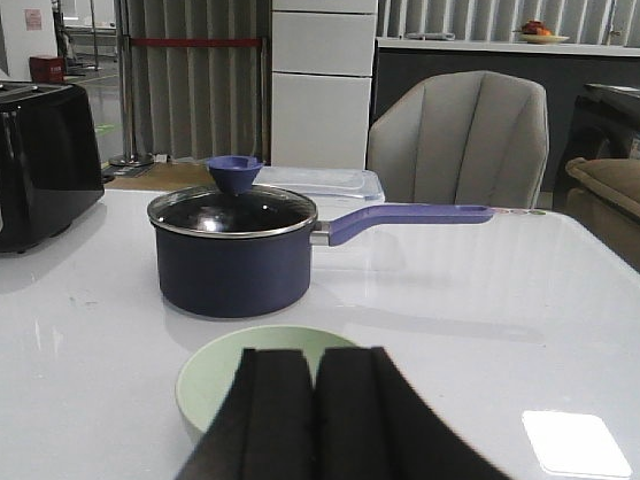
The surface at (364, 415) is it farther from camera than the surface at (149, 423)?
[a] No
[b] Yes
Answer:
a
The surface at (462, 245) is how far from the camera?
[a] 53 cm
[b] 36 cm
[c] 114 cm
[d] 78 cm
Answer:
d
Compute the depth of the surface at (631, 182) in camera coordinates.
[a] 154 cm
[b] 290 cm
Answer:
a
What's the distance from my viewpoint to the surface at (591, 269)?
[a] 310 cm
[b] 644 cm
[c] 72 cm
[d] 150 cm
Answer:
c
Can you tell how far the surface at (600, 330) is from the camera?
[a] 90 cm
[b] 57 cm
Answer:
b
